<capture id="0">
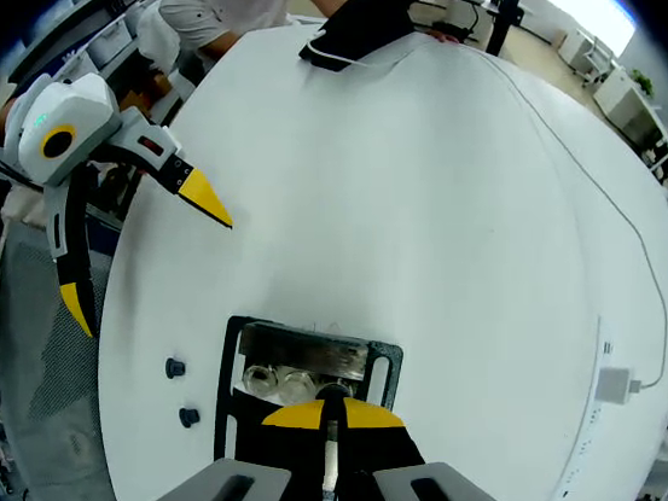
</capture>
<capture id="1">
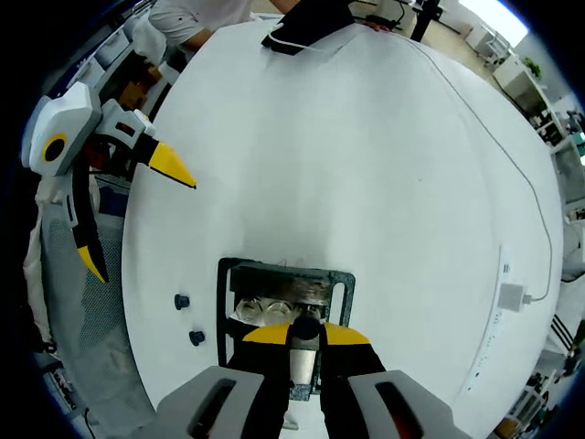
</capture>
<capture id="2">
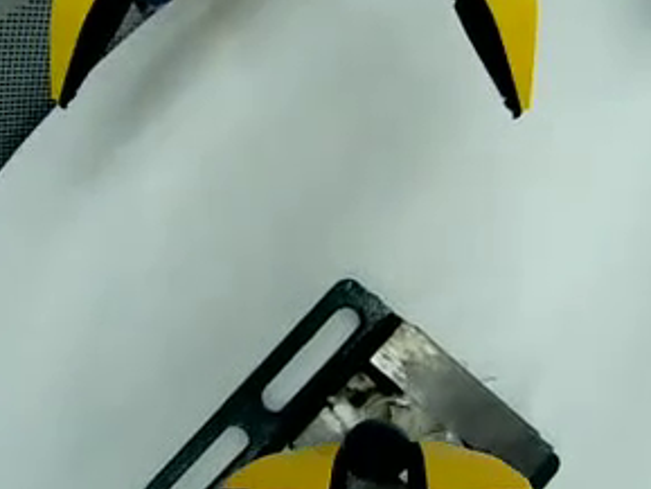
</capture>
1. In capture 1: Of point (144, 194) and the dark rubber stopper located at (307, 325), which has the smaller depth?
dark rubber stopper located at (307, 325)
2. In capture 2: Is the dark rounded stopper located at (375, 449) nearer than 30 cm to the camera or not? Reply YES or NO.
YES
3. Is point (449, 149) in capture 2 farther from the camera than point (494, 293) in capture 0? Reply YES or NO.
YES
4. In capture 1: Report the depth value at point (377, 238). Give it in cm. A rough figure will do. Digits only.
19
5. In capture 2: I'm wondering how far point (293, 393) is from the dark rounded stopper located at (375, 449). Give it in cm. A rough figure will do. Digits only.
9
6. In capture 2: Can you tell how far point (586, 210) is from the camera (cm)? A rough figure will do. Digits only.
22
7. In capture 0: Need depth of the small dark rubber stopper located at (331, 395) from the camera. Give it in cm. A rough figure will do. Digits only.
11
